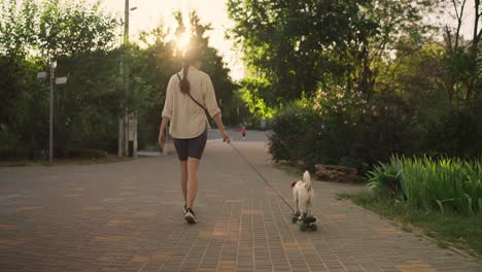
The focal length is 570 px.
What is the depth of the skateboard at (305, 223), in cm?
610.9
